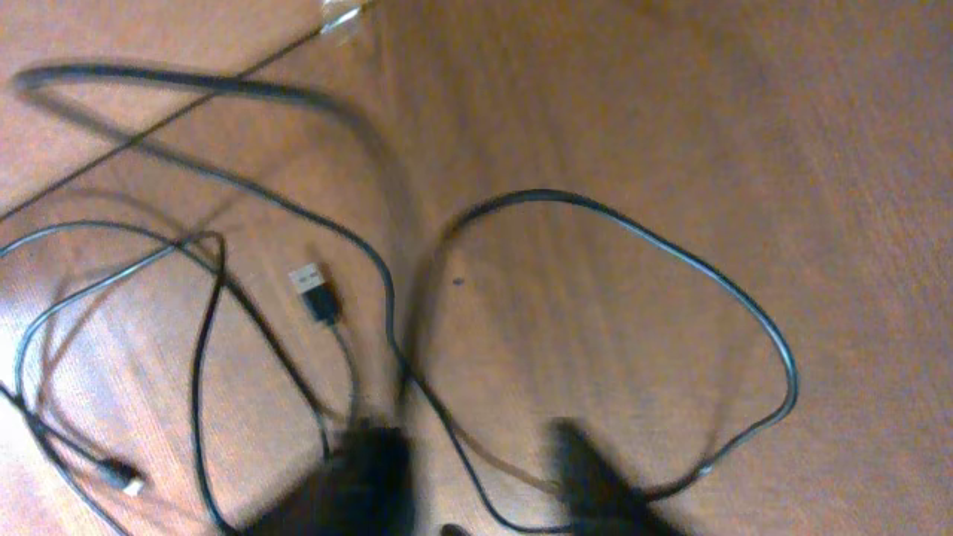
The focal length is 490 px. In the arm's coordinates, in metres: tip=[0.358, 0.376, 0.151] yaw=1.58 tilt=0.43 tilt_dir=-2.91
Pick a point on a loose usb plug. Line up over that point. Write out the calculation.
Loose usb plug: at (308, 286)
Going straight down, the gripper lands at: (506, 322)
Error right in the image ≈ -0.106 m
Error up in the image ≈ 0.017 m
Image right, in the arm's axes = (cos(yaw), sin(yaw)) = (cos(1.58), sin(1.58)) = (-0.009, 1.000)
Image up, in the arm's axes = (-sin(yaw), cos(yaw)) = (-1.000, -0.009)
Move = error right × image right + error up × image up = -0.106 × (-0.009, 1.000) + 0.017 × (-1.000, -0.009) = (-0.016, -0.106) m
New position = tip + move = (0.358, 0.376) + (-0.016, -0.106) = (0.342, 0.270) m
Length of the move = √((-0.016)² + (-0.106)²) = 0.107 m
Lined up before moving (within 0.02 m)? 0.107 ≥ 0.02, so no
